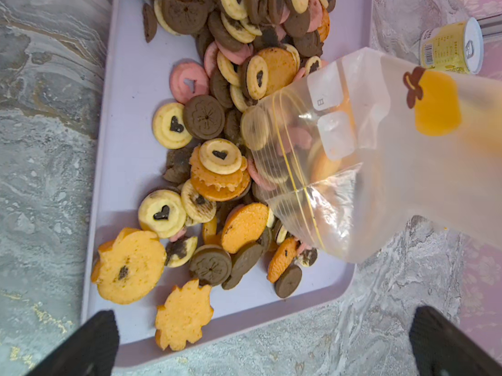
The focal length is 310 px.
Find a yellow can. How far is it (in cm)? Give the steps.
Position in the image: (452, 45)
Opposite edges: (420, 45), (483, 45)
Size in pixels = 483 - 420 = 63 px
True size ~ 9.0 cm
Depth = focal length * true size / size in pixels = 310 * 9.0 / 63 = 44.3 cm
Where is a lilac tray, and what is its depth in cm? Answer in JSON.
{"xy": [249, 306], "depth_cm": 26.4}
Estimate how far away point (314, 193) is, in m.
0.188
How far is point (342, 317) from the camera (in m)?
0.350
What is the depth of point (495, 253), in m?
0.619
